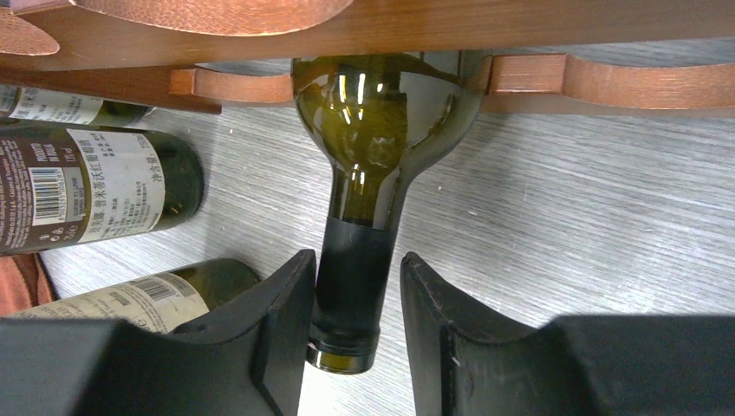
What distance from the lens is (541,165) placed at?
0.585 ft

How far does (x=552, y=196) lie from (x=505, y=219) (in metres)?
0.024

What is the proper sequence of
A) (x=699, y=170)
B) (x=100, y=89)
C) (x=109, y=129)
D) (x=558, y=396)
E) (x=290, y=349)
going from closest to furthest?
(x=558, y=396), (x=290, y=349), (x=699, y=170), (x=100, y=89), (x=109, y=129)

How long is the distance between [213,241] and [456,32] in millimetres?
254

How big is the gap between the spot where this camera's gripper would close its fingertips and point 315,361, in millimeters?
41

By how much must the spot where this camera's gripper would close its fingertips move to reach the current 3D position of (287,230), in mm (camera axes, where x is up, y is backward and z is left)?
(6, -100, 47)

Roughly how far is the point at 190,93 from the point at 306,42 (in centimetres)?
16.2

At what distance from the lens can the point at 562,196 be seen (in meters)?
0.176

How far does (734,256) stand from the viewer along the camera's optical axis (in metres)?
0.151

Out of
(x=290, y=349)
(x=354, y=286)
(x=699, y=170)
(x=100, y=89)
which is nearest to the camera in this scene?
(x=290, y=349)

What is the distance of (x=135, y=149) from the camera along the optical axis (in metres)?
0.233

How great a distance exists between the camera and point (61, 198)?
19.1 centimetres

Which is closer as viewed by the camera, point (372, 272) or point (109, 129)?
point (372, 272)

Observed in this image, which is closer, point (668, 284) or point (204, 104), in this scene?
point (668, 284)

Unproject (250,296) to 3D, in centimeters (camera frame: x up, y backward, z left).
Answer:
(-2.2, -9.6, 2.9)

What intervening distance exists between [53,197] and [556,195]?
0.249m

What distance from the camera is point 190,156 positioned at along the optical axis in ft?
0.890

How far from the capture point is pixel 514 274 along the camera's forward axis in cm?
18.9

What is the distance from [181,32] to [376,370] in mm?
208

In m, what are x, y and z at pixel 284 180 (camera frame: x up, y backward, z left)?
(0.021, -0.246, 0.051)

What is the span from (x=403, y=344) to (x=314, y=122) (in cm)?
14.9

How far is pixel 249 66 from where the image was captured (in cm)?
24.7

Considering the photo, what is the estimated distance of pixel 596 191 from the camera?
0.169 meters

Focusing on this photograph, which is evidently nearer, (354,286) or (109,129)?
(354,286)

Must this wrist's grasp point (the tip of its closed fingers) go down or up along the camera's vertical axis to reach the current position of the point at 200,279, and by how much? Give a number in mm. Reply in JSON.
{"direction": "down", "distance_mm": 23}

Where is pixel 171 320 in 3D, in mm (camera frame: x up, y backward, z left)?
(-56, -195, 100)

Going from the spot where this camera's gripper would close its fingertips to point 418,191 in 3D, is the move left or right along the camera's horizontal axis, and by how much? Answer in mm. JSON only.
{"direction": "right", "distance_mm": 33}
